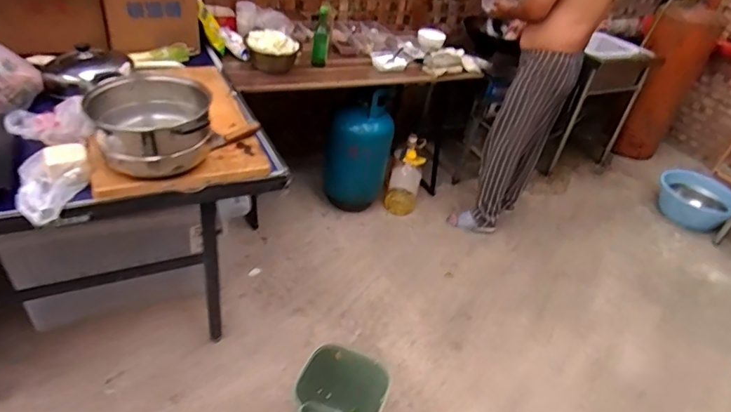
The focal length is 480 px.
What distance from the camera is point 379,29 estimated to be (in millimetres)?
2269

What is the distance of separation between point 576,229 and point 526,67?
88.4 cm

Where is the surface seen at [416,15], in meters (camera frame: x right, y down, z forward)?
(0.248, -0.926, 2.318)

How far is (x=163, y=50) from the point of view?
1665mm

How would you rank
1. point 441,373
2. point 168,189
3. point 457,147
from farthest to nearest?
point 457,147 > point 441,373 > point 168,189

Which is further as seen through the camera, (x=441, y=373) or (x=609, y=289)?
(x=609, y=289)

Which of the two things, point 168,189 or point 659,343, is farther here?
point 659,343

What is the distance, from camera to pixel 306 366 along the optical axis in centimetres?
139.0

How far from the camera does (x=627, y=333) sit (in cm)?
194.1

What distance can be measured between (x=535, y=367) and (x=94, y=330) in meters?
1.550

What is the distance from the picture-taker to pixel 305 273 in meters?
1.987

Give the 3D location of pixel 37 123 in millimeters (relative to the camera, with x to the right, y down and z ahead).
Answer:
(-779, -195, 1133)

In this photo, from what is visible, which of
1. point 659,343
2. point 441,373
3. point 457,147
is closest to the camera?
point 441,373

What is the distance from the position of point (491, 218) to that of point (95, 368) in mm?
1704

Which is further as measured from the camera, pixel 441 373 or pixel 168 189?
pixel 441 373

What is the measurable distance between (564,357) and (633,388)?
0.253 meters

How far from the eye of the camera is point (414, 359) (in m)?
1.697

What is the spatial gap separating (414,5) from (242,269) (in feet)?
4.805

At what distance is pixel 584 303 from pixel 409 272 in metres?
0.755

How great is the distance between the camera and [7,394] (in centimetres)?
144.3

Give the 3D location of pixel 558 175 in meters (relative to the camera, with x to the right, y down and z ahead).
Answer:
(1.118, -0.178, 2.752)

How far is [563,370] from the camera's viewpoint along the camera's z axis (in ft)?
5.721

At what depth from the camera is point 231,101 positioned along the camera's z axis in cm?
151.9
